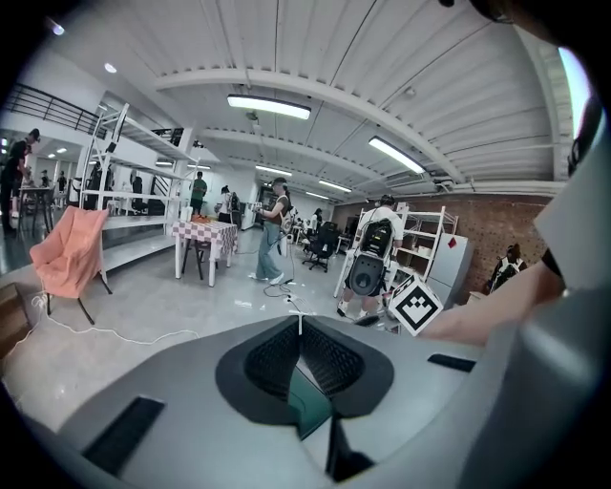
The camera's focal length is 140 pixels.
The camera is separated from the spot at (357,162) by 3.32 m.
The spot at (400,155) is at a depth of 1.82 m.
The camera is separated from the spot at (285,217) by 1.96 m.
